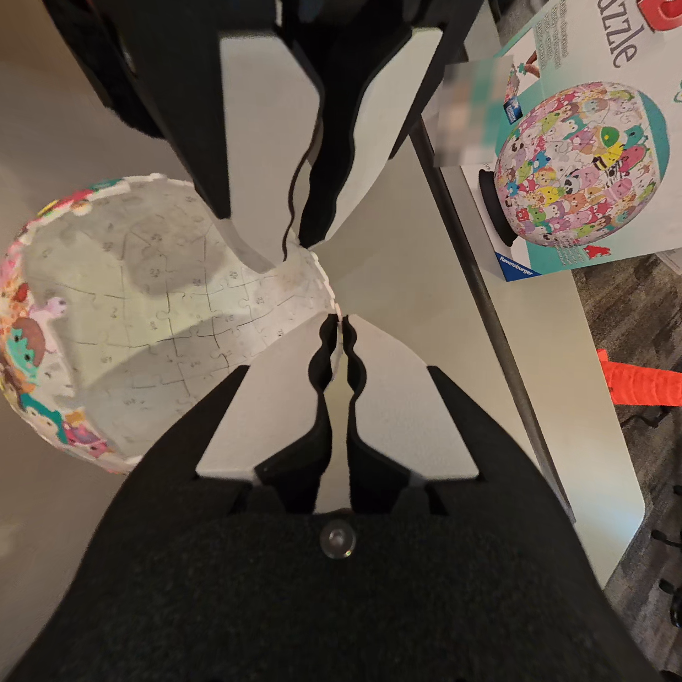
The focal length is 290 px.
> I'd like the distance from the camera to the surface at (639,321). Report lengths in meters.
1.804 meters
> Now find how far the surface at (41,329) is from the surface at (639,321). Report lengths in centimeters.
261.7 centimeters
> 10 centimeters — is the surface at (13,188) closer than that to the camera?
nope
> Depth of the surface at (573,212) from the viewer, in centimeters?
24.4 centimeters
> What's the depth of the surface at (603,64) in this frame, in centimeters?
18.9 centimeters
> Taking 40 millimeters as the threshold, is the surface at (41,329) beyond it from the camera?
yep
